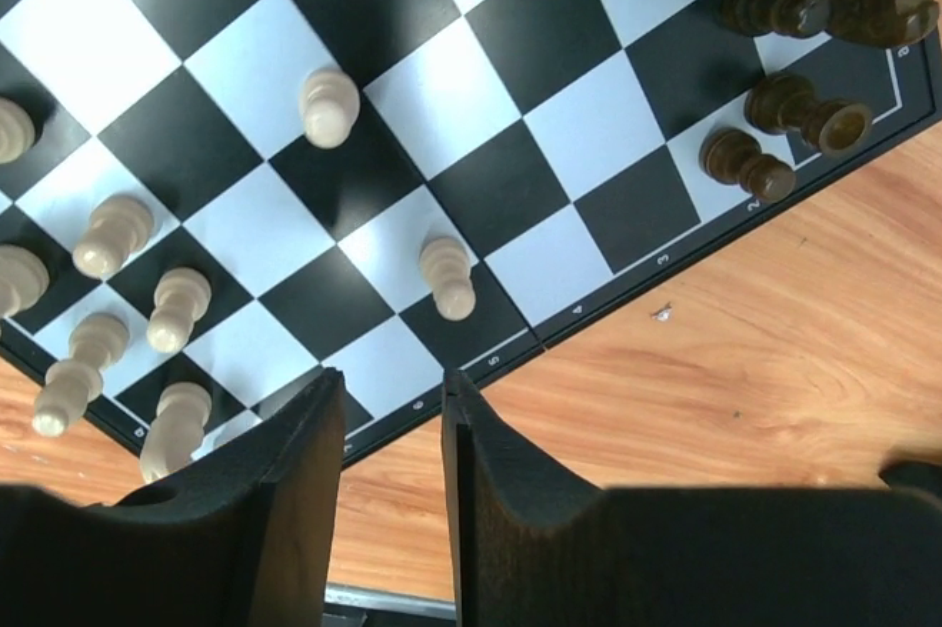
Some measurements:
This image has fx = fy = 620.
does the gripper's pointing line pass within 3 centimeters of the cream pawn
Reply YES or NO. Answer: YES
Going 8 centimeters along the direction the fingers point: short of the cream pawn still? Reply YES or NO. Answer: NO
